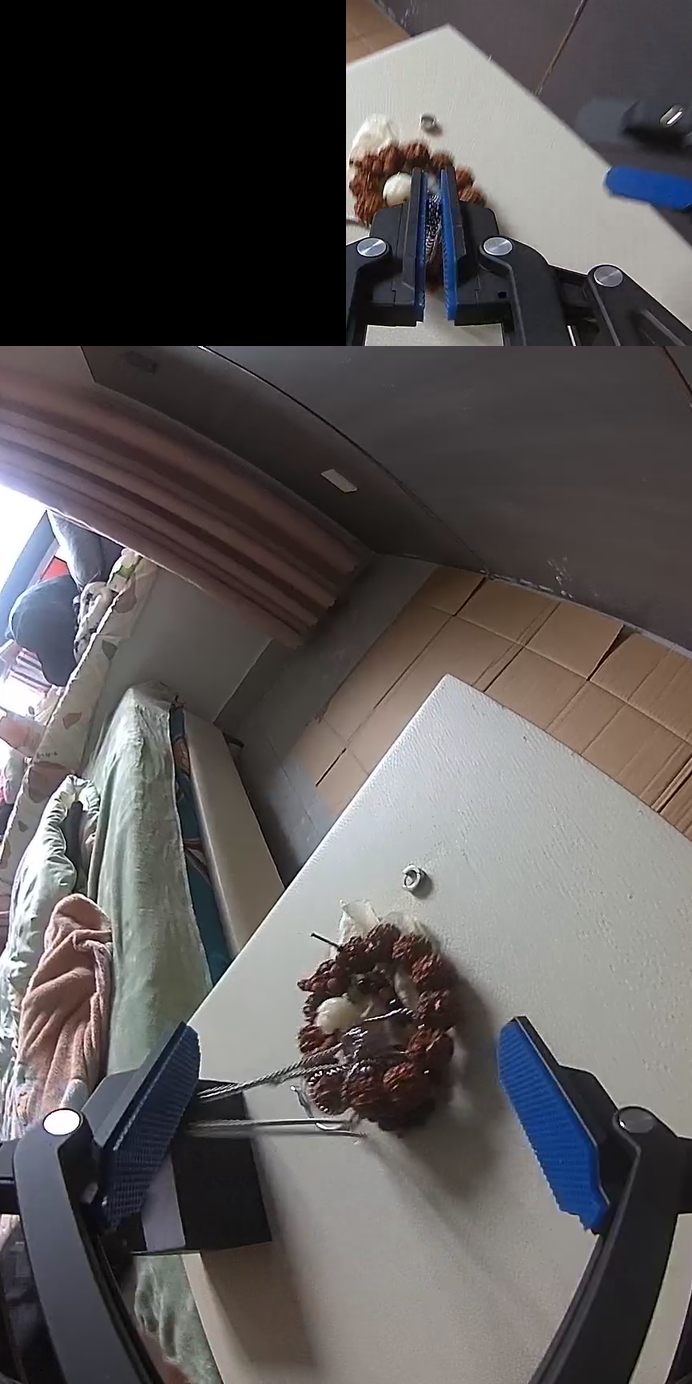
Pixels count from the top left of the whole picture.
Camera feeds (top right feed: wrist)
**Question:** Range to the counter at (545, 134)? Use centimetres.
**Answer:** about 30.9 centimetres

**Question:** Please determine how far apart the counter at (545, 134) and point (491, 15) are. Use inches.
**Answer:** about 21.7 inches

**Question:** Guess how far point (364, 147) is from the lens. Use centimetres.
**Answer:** about 23.3 centimetres

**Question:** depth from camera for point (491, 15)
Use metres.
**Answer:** about 0.750 metres

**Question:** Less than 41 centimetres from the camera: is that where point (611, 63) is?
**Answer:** no

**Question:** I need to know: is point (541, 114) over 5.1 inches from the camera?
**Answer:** yes

